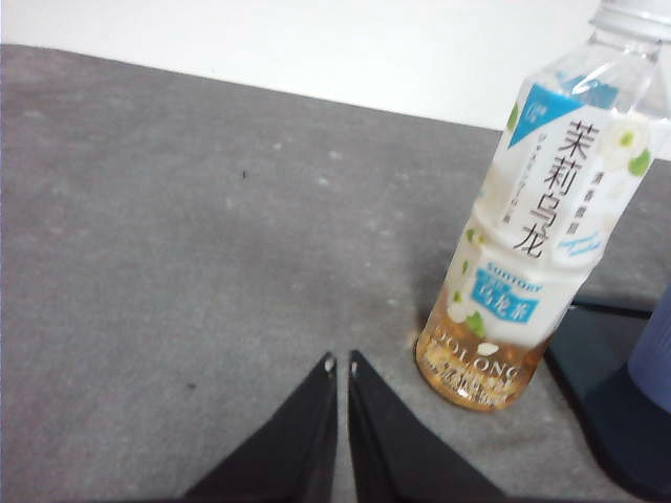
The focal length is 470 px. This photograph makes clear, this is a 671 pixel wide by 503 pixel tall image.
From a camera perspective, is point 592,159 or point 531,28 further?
point 531,28

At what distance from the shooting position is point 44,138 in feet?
1.42

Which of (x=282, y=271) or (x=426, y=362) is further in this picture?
(x=282, y=271)

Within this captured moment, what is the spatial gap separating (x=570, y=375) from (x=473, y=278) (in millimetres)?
119

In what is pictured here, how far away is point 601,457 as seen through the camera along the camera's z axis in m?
0.26

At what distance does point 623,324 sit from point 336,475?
266 millimetres

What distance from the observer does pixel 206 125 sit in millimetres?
533

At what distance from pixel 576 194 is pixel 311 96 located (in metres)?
0.56

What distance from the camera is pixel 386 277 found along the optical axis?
14.21 inches

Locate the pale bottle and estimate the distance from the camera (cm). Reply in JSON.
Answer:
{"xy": [524, 232], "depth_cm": 21.0}

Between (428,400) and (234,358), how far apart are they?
0.11m

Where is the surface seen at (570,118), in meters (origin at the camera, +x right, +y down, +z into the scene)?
(0.088, -0.052, 0.184)

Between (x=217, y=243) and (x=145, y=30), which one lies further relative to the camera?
(x=145, y=30)

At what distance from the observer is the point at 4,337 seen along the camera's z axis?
248 millimetres

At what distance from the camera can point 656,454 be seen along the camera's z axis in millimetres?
264

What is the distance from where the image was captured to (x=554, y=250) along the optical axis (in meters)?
0.21

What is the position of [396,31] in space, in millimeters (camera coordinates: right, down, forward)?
(73, -301, 651)

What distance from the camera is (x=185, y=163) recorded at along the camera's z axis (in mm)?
447
